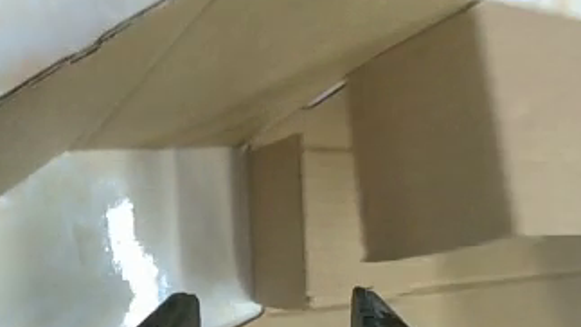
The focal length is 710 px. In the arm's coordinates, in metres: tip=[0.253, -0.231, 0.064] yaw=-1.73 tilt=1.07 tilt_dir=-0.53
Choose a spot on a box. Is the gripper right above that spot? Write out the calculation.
Box: pixel (500, 153)
Spot straight below the gripper: (164, 302)
Gap right in the picture ≈ 0.025 m
Gap up in the picture ≈ 0.030 m
Picture right, in the arm's axes = (cos(yaw), sin(yaw)) = (cos(-1.73), sin(-1.73)) = (-0.159, -0.987)
Picture up, in the arm's axes = (-sin(yaw), cos(yaw)) = (0.987, -0.159)
Move = gap right × picture right + gap up × picture up = 0.025 × (-0.159, -0.987) + 0.030 × (0.987, -0.159) = (0.026, -0.029) m
Target = tip + move = (0.253, -0.231) + (0.026, -0.029) = (0.279, -0.260) m
Length of the move = √(0.026² + (-0.029)²) = 0.039 m
Lined up (within 0.02 m)? 0.039 ≥ 0.02, so no
